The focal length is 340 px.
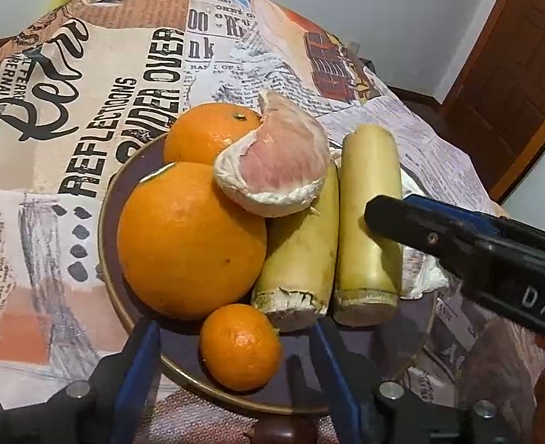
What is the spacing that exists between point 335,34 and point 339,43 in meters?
1.184

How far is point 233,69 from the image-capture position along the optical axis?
0.369m

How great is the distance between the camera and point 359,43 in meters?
1.612

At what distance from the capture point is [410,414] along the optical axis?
6.2 cm

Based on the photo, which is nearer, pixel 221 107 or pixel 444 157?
pixel 221 107

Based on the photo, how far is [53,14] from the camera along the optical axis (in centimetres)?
37.9

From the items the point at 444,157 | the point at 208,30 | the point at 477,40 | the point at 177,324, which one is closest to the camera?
the point at 177,324

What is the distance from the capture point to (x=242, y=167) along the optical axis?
0.114m

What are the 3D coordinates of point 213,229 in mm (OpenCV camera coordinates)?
(-20, 3, 116)

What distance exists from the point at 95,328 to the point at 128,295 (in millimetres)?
22

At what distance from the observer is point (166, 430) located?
10.9 centimetres

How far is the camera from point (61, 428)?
0.172 ft

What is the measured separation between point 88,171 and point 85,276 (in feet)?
0.238

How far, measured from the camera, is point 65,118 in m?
0.232

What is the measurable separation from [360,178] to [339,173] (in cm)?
3.4

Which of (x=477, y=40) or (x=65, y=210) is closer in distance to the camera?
(x=65, y=210)

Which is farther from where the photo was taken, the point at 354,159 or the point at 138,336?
the point at 354,159

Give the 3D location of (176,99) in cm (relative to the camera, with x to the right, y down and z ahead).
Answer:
(-8.9, -11.8, 29.6)

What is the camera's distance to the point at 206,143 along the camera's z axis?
15.5 centimetres

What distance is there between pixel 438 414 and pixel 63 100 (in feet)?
1.133

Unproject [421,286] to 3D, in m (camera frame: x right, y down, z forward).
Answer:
(0.088, 0.036, 0.179)

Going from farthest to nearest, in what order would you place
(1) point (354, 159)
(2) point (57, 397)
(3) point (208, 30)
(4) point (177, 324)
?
1. (3) point (208, 30)
2. (1) point (354, 159)
3. (4) point (177, 324)
4. (2) point (57, 397)

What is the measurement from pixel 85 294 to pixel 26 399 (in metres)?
0.057
